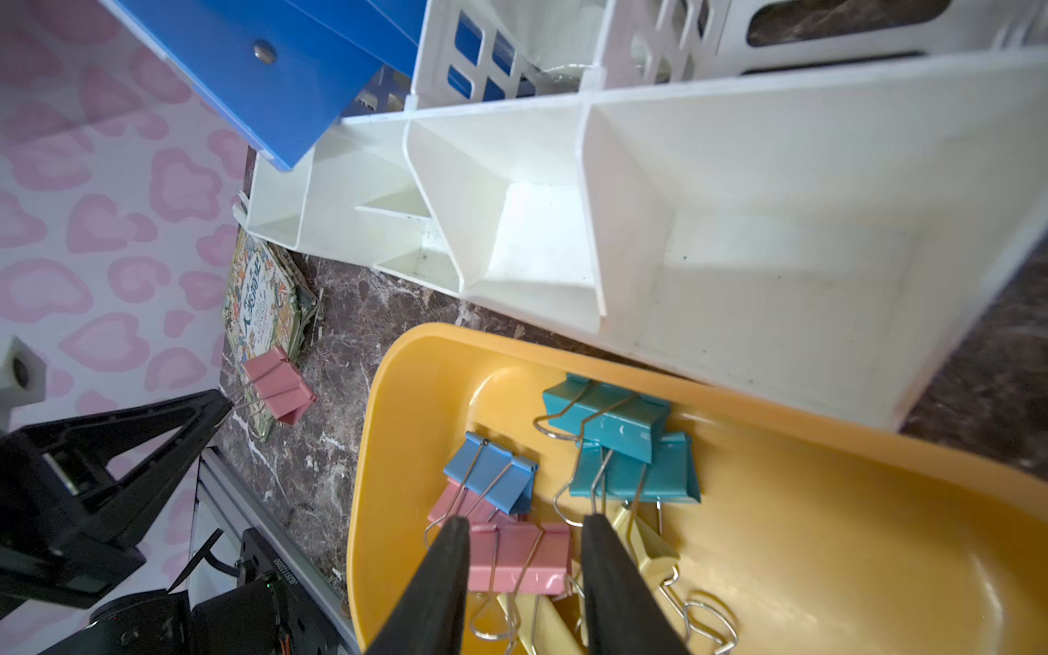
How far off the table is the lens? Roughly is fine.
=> It's 17 cm up.
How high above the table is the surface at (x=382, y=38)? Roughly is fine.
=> It's 8 cm up.
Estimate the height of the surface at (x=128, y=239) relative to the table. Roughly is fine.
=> Its height is 9 cm.
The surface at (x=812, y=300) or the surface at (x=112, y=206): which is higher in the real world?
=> The surface at (x=112, y=206) is higher.
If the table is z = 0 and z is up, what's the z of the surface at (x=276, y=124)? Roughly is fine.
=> It's 11 cm up.
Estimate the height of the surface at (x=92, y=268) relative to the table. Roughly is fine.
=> Its height is 12 cm.
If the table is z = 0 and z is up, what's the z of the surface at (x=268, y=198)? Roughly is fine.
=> It's 8 cm up.
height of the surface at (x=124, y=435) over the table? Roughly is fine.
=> Its height is 14 cm.
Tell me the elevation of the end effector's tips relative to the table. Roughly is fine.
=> The drop is 9 cm.
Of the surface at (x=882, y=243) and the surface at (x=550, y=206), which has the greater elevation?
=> The surface at (x=550, y=206) is higher.
